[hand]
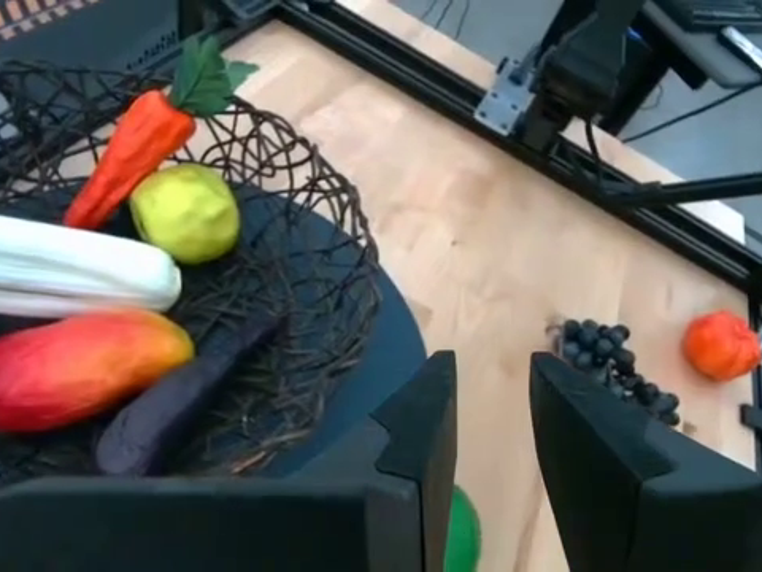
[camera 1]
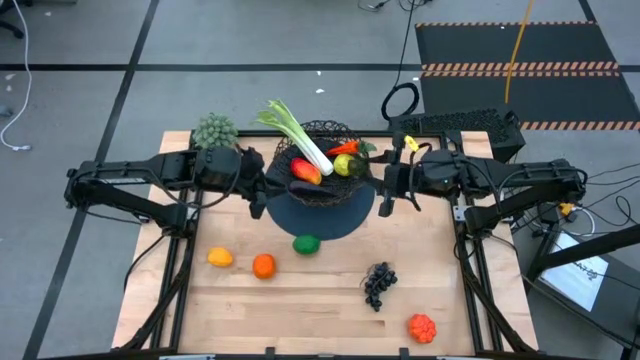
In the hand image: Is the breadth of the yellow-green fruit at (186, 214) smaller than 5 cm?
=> no
